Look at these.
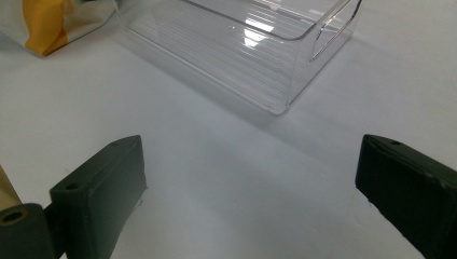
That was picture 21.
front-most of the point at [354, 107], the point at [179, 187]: point at [179, 187]
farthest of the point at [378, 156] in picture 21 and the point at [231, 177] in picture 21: point at [231, 177] in picture 21
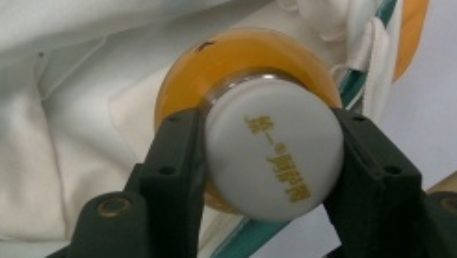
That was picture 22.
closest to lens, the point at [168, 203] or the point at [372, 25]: point at [168, 203]
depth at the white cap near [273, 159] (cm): 9
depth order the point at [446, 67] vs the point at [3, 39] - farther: point at [446, 67]
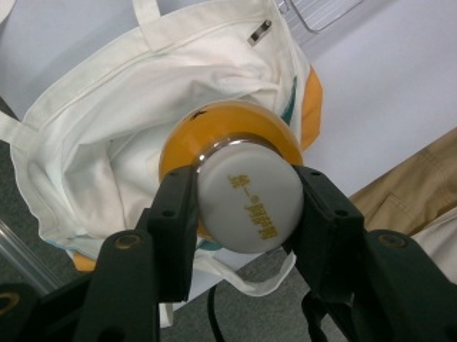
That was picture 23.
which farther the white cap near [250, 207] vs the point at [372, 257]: white cap near [250, 207]
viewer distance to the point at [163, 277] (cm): 8
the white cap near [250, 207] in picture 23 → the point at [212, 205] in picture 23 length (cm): 1
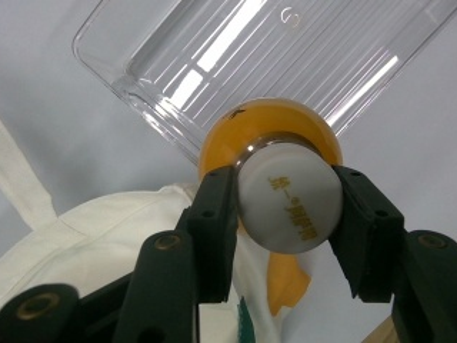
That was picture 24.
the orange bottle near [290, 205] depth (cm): 9
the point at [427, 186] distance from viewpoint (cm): 27
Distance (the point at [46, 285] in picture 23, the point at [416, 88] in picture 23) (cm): 128
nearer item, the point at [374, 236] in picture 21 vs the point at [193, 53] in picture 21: point at [374, 236] in picture 21
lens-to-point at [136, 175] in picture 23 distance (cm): 38
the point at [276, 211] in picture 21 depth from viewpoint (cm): 16
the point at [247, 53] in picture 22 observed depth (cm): 12
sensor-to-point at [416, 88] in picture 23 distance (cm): 37
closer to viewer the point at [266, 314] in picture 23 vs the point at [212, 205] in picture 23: point at [212, 205] in picture 23
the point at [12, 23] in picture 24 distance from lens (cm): 26
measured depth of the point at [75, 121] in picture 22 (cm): 28
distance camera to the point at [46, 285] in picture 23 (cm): 112
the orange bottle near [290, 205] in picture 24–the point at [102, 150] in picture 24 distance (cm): 23
